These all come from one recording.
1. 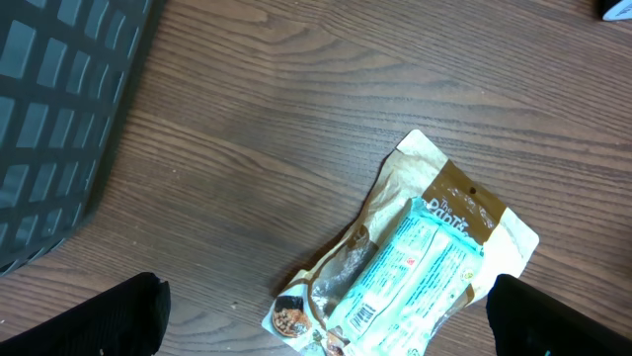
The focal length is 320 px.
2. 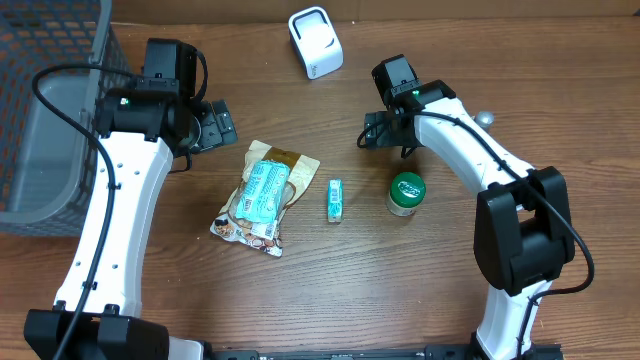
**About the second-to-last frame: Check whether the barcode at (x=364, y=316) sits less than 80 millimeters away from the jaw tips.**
no

